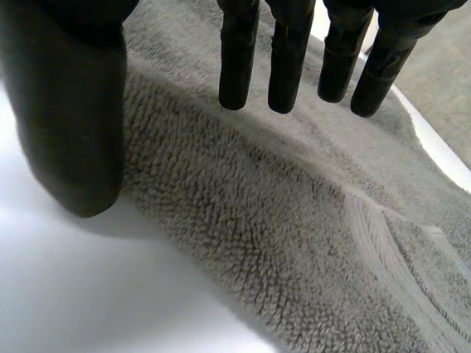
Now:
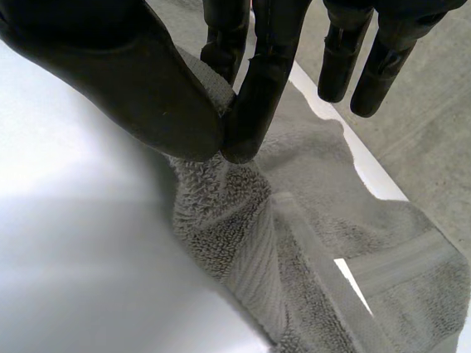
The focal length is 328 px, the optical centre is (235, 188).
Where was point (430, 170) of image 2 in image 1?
out of view
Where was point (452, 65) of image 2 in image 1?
out of view
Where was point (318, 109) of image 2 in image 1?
[459, 180]
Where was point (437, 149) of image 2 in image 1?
out of view
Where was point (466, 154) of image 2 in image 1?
out of view
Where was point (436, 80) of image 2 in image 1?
out of view
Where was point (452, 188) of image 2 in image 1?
out of view
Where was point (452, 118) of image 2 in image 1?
out of view
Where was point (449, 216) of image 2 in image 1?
out of view
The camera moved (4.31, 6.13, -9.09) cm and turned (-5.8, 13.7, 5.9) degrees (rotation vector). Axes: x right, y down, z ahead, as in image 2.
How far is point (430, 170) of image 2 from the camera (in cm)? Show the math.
Match in image 1: out of view, so can't triangulate
Depth: about 60.0 cm
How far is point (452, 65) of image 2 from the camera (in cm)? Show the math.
Match in image 1: out of view, so can't triangulate
Depth: about 58.5 cm
